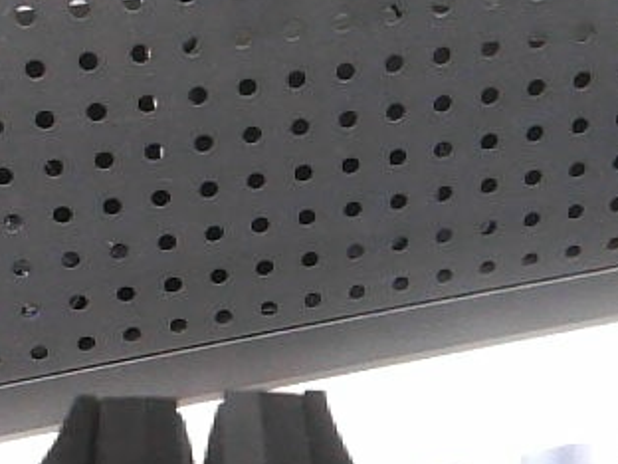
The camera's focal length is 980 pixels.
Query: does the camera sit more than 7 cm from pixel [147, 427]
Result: yes
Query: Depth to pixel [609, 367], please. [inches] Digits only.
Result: 14.2
